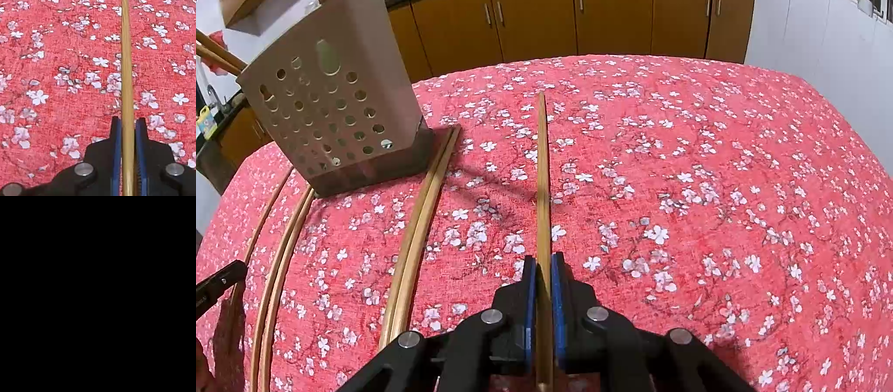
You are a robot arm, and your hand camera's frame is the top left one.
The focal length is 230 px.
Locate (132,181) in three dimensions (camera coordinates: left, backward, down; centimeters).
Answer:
(-1.5, -10.2, 4.0)

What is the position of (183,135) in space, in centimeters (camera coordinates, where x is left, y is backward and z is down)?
(-5.1, -13.3, 2.4)

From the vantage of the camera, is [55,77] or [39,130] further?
[55,77]

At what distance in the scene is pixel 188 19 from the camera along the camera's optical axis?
7.63 inches

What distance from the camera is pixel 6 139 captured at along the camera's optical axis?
125mm

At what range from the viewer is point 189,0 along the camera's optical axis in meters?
0.210

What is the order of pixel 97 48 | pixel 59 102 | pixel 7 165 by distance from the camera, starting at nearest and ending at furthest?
1. pixel 7 165
2. pixel 59 102
3. pixel 97 48

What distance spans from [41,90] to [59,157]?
0.148 ft

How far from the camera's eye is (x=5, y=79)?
5.74 inches

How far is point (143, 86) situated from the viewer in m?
0.151

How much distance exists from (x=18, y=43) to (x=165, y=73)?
11.0 cm

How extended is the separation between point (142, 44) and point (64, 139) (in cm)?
9.4

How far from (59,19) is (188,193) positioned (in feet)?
0.527

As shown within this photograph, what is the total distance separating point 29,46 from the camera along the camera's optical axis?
0.532 ft

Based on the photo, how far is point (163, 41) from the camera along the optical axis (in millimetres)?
175

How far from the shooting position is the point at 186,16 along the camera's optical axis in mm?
197

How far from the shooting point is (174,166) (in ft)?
0.256

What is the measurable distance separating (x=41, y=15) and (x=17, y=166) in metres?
0.124

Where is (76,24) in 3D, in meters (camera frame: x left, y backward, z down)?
(0.018, -0.178, -0.058)

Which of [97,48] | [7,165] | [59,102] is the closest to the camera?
[7,165]

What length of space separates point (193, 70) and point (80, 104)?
87mm

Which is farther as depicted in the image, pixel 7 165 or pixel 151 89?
pixel 151 89
